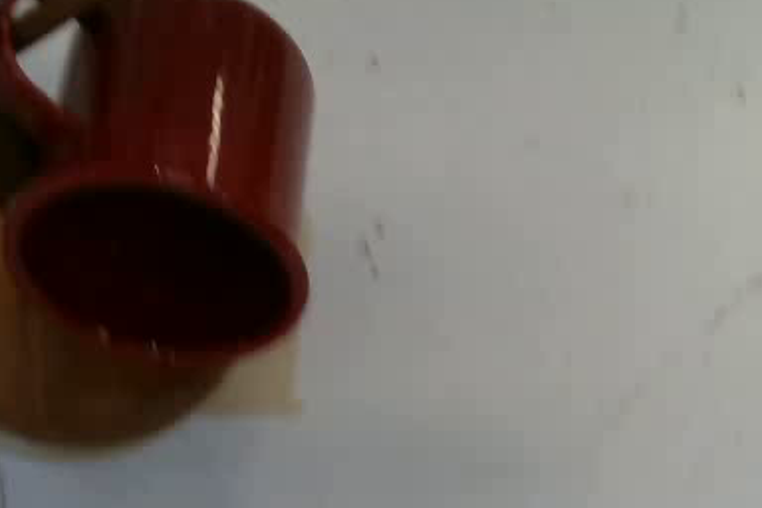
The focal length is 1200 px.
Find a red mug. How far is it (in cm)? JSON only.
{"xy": [151, 231], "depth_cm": 43.8}
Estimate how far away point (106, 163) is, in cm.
35.7
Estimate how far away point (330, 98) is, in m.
0.52
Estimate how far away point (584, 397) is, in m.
0.45
